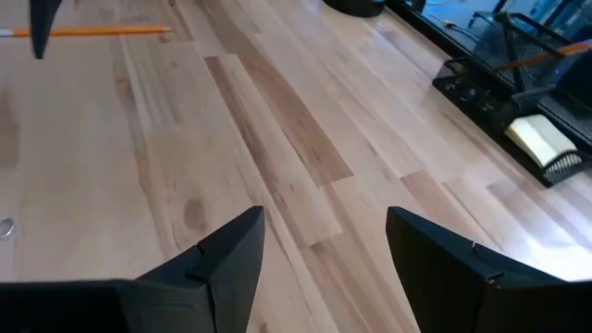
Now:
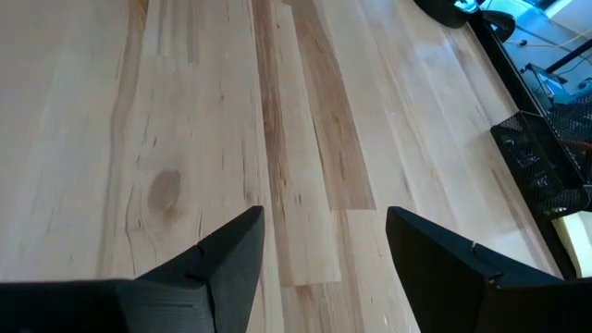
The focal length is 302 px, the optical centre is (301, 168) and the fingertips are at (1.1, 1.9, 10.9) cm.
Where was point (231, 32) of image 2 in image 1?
[199, 92]
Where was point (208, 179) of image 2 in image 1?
[220, 196]
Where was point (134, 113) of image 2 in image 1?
[153, 171]
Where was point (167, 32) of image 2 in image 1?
[155, 111]
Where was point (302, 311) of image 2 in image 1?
[321, 261]
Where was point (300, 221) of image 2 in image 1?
[297, 202]
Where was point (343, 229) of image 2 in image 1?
[332, 196]
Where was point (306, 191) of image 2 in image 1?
[295, 180]
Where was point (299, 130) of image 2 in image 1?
[274, 140]
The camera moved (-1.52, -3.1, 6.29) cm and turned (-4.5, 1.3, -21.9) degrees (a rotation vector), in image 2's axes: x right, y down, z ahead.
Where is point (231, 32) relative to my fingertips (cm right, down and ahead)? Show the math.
Match in image 1: (199, 92)
Lens distortion: small
Corrected for the turn = (199, 92) rotated by (4.5, -1.3, 21.9) degrees = (230, 31)
Parallax in x = 230 - 231 = -1 px, too small to triangulate
Depth by eye ≈ 26.1 cm
Right of the camera = (x - centre x) · depth / focal length = (231 - 301) · 26.1 / 302 = -6.0 cm
Down from the camera = (y - centre y) · depth / focal length = (32 - 168) · 26.1 / 302 = -11.8 cm
From the fingertips = (right, down, depth) - fingertips = (-6.0, -11.8, 26.1) - (1.1, 1.9, 10.9) = (-7.1, -13.7, 15.2) cm
Between the fingers? no
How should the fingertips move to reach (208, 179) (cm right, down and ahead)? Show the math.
Match in image 1: (220, 196)
Lens distortion: small
Corrected for the turn = (220, 196) rotated by (4.5, -1.3, 21.9) degrees = (213, 139)
Parallax in y = 139 - 179 = -40 px
Pixels from centre = 139 - 168 = -29 px
Depth = (focal length · move down - pixels from centre · move ahead) / parallax = (302 · (-3.1) - (-29) · 6.29) / (-40) = (-936.2 - (-182.41)) / (-40) = -753.79 / (-40) = 18.8 cm
Right of the camera = (x - centre x) · depth / focal length = (208 - 301) · 18.8 / 302 = -5.8 cm
Down from the camera = (y - centre y) · depth / focal length = (179 - 168) · 18.8 / 302 = 0.7 cm
From the fingertips = (right, down, depth) - fingertips = (-5.8, 0.7, 18.8) - (1.1, 1.9, 10.9) = (-6.9, -1.2, 7.9) cm
Between the fingers? no
